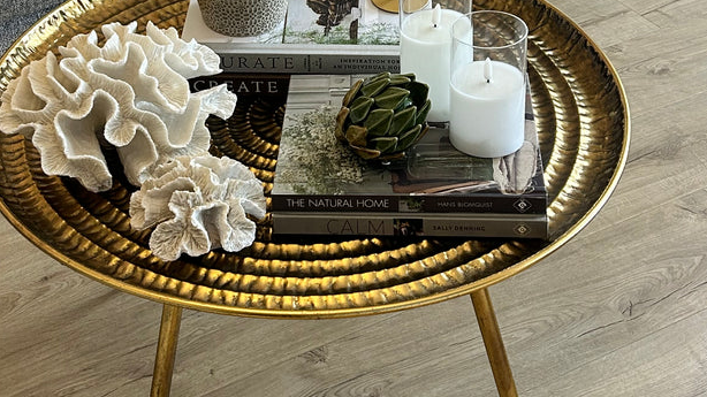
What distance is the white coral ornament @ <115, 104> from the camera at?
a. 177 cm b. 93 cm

a

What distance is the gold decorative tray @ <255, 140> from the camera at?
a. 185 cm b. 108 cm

a

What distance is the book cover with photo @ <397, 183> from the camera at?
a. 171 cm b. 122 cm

a

